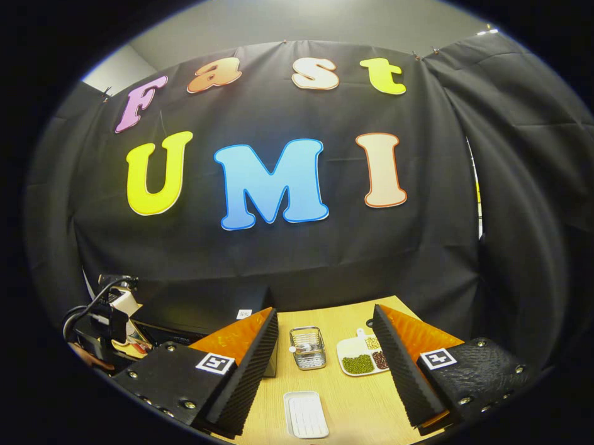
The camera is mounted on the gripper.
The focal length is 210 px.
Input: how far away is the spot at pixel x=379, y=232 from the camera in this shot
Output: 61.5 cm
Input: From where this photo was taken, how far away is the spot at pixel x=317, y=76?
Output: 55.7 cm
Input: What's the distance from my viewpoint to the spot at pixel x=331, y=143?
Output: 58.7 cm
